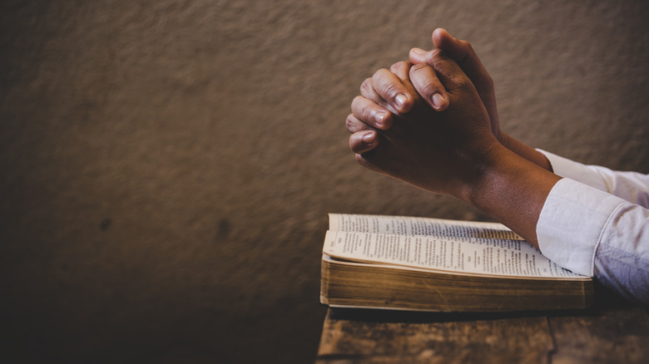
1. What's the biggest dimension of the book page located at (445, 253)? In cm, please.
19.1 centimeters
